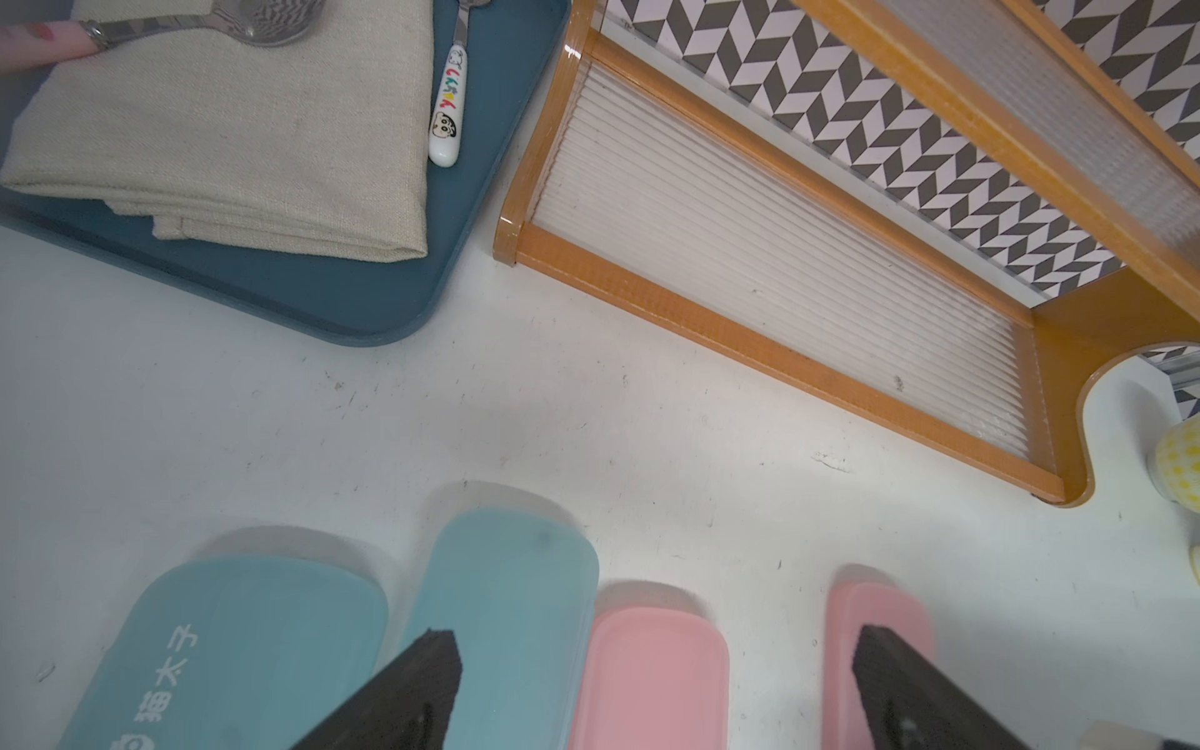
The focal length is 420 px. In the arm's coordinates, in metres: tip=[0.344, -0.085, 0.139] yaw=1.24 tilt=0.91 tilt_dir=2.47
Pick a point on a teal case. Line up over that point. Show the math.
Teal case: at (514, 585)
Where the gripper would land: (536, 607)
Gap right in the picture ~ -0.011 m
Gap up in the picture ~ 0.009 m
Picture right, in the arm's axes = (cos(yaw), sin(yaw)) = (cos(1.24), sin(1.24)) = (0.325, 0.946)
Picture up, in the arm's axes = (-sin(yaw), cos(yaw)) = (-0.946, 0.325)
Move = gap right * picture right + gap up * picture up = -0.011 * (0.325, 0.946) + 0.009 * (-0.946, 0.325) = (-0.012, -0.007) m
Goal = tip + move = (0.344, -0.085) + (-0.012, -0.007) = (0.332, -0.092) m
Length of the move = sqrt((-0.012)**2 + (-0.007)**2) = 0.014 m
Lined up before the move (within 0.02 m)? 0.014 < 0.02, so yes
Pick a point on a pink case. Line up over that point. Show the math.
Pink case: at (656, 661)
Where the gripper would land: (536, 607)
Gap right in the picture ~ 0.063 m
Gap up in the picture ~ -0.025 m
Picture right, in the arm's axes = (cos(yaw), sin(yaw)) = (cos(1.24), sin(1.24)) = (0.325, 0.946)
Picture up, in the arm's axes = (-sin(yaw), cos(yaw)) = (-0.946, 0.325)
Move = gap right * picture right + gap up * picture up = 0.063 * (0.325, 0.946) + (-0.025) * (-0.946, 0.325) = (0.044, 0.051) m
Goal = tip + move = (0.344, -0.085) + (0.044, 0.051) = (0.388, -0.034) m
Length of the move = sqrt(0.044**2 + 0.051**2) = 0.067 m
Lined up before the move (within 0.02 m)? 0.067 >= 0.02, so no
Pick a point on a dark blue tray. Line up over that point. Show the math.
Dark blue tray: at (325, 293)
Where the gripper would land: (536, 607)
Gap right in the picture ~ -0.117 m
Gap up in the picture ~ 0.137 m
Picture right, in the arm's axes = (cos(yaw), sin(yaw)) = (cos(1.24), sin(1.24)) = (0.325, 0.946)
Picture up, in the arm's axes = (-sin(yaw), cos(yaw)) = (-0.946, 0.325)
Move = gap right * picture right + gap up * picture up = -0.117 * (0.325, 0.946) + 0.137 * (-0.946, 0.325) = (-0.168, -0.066) m
Goal = tip + move = (0.344, -0.085) + (-0.168, -0.066) = (0.176, -0.151) m
Length of the move = sqrt((-0.168)**2 + (-0.066)**2) = 0.180 m
Lined up before the move (within 0.02 m)? 0.180 >= 0.02, so no
